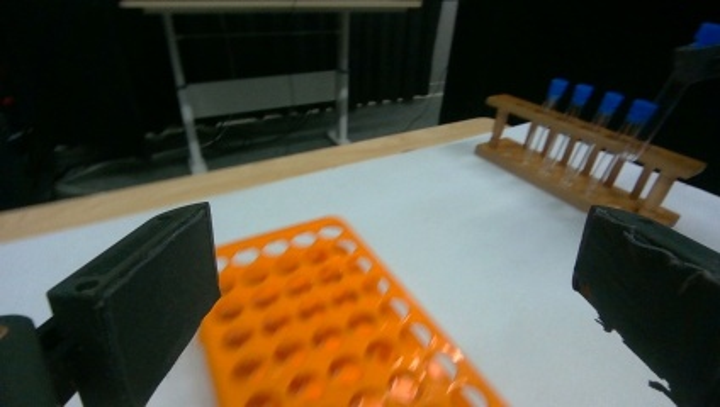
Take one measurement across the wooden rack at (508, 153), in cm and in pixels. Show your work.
Actual span ~ 8.9 cm
Edges: (572, 202), (598, 127)
Span in the image = sqrt((598 - 572)**2 + (202 - 127)**2) = 79 px
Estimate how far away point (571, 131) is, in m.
0.418
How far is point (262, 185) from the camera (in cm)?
44.0
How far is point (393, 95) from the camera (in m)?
2.635
